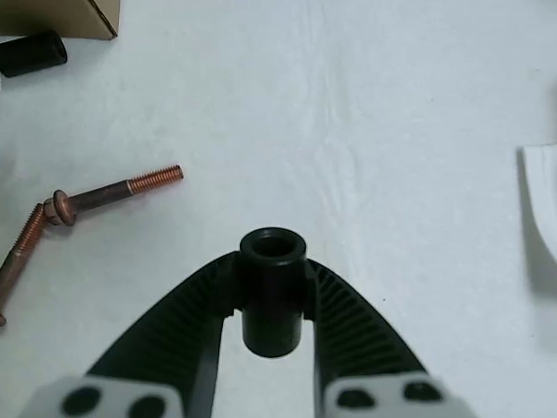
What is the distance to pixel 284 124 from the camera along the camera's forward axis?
236 mm

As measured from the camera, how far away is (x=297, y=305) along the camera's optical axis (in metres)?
0.128

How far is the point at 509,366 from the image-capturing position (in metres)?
0.224

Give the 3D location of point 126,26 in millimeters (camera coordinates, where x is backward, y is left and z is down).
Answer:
(-241, 89, -108)

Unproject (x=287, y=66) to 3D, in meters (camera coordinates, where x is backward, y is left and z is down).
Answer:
(-0.239, -0.006, -0.084)

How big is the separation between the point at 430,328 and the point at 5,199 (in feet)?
0.818

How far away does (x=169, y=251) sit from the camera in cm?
22.9

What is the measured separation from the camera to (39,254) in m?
0.228

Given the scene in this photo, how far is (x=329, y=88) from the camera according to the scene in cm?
23.8

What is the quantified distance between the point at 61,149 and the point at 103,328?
0.342ft

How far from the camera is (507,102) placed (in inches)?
9.35

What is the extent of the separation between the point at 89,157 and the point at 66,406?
189mm

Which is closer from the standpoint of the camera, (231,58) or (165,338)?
(165,338)

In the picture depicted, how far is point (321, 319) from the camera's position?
0.103 metres

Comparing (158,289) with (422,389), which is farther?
(158,289)

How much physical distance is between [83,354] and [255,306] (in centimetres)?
14.6
